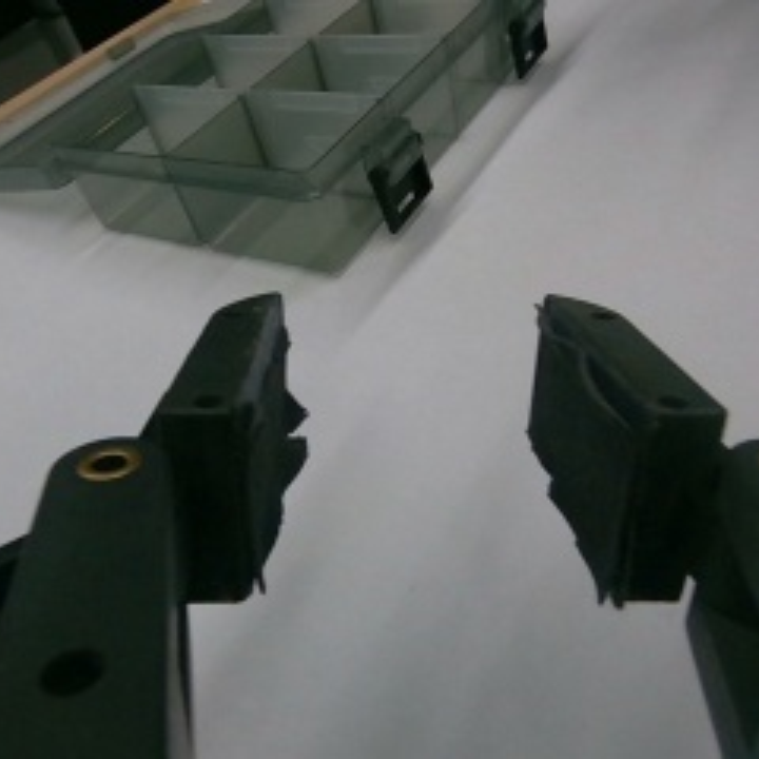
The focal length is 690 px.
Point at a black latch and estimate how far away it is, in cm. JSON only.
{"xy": [396, 162], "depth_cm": 23.1}
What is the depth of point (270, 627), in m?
0.15
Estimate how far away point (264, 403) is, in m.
0.09
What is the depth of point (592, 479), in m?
0.09
